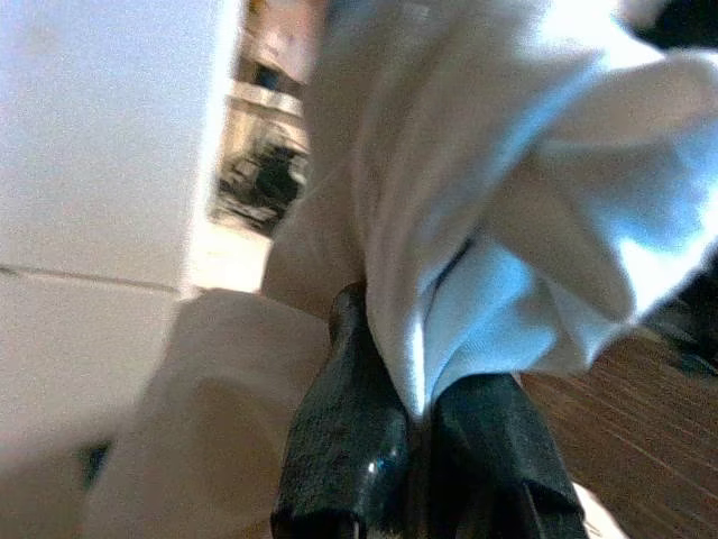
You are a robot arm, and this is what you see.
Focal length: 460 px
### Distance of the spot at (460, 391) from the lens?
I'd say 2.4 inches.

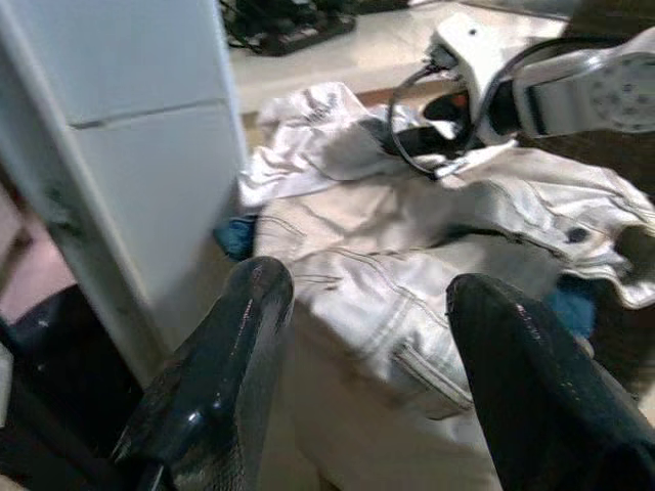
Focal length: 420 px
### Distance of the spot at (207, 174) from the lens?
I'd say 14.9 inches.

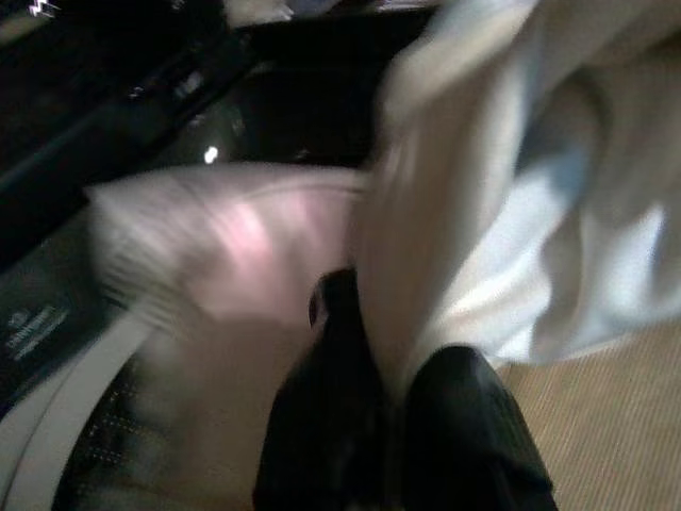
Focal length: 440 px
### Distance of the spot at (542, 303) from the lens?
I'd say 3.1 inches.

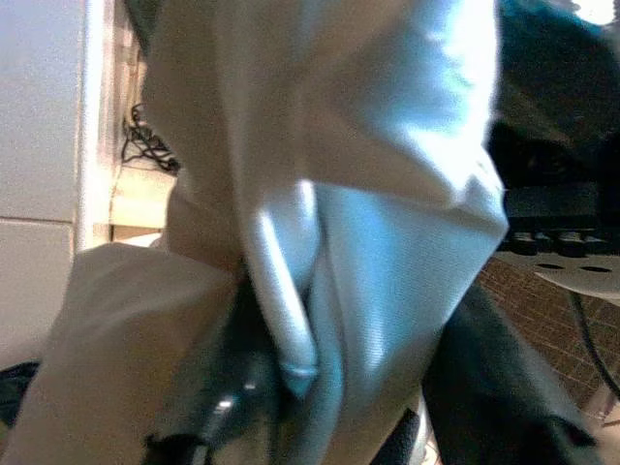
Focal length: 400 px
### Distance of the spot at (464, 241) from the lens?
I'd say 2.5 inches.

